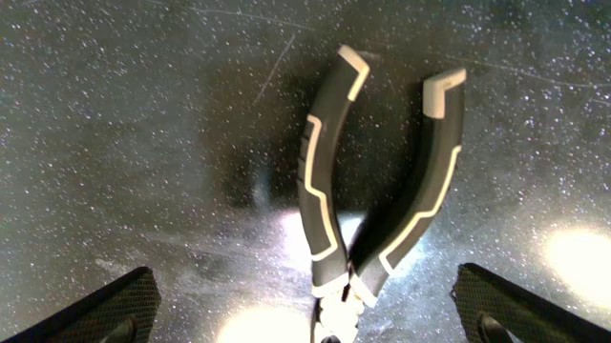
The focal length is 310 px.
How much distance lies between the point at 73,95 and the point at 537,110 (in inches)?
7.20

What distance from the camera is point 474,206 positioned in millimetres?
130

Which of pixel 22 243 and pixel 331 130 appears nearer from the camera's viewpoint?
pixel 331 130

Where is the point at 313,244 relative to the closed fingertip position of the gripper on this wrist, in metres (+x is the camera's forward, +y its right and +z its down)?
(0.024, 0.006, -0.008)

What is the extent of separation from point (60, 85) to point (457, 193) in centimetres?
16.7

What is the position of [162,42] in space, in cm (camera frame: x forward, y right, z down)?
(11.6, -5.1, -4.9)

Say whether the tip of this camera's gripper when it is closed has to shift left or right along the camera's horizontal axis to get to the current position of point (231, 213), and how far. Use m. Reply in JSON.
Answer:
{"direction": "left", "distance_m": 0.029}

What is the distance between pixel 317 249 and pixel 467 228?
0.067m

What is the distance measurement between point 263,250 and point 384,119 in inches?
3.02

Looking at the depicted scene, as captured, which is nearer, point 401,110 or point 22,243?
point 401,110

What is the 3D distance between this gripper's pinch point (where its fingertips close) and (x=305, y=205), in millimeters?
31

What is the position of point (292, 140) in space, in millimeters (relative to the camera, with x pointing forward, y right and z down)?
(125, -2, -13)

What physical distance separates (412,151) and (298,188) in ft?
0.160

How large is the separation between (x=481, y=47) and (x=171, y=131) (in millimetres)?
123

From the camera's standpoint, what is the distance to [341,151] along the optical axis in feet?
0.411

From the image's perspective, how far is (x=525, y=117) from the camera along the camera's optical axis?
11.9cm

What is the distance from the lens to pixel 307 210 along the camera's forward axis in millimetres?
117

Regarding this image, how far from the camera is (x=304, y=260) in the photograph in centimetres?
14.0

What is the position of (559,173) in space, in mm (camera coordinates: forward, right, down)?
(125, 106, 1)

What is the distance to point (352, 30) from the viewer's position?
113mm

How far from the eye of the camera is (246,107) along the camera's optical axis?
0.122 metres

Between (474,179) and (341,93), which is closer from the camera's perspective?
(341,93)

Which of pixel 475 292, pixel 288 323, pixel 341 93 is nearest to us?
pixel 475 292

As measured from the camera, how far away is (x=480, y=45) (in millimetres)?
113

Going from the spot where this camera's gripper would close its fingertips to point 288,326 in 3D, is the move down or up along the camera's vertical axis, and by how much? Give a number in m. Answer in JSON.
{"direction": "down", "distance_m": 0.039}

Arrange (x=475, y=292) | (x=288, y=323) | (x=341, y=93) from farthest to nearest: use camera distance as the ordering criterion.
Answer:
(x=288, y=323), (x=341, y=93), (x=475, y=292)

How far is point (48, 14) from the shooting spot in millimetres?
115
